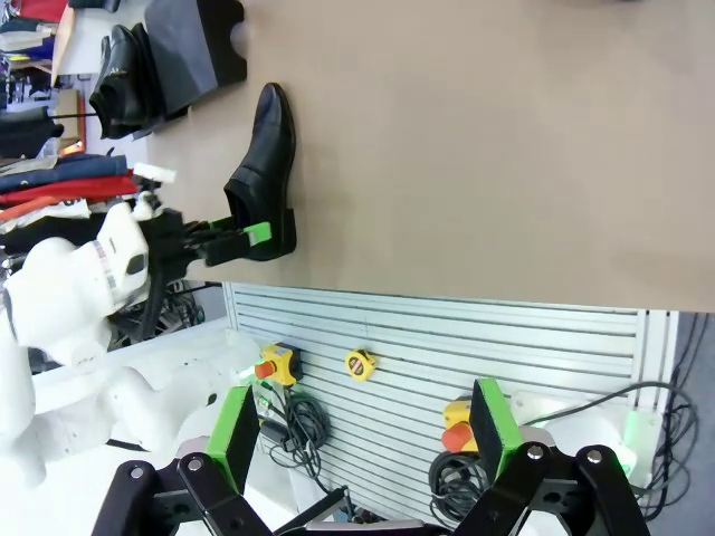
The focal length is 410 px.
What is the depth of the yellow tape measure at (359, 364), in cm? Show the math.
True size ~ 5.6 cm
Edges: (348, 355), (370, 373)
Size in pixels = sqrt((370 - 348)**2 + (373 - 355)**2) = 28 px
Distance from the camera = focal length * true size / size in pixels = 410 * 5.6 / 28 = 82.0 cm
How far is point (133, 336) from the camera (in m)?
3.281
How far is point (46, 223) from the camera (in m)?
1.349
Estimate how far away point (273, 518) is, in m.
1.055
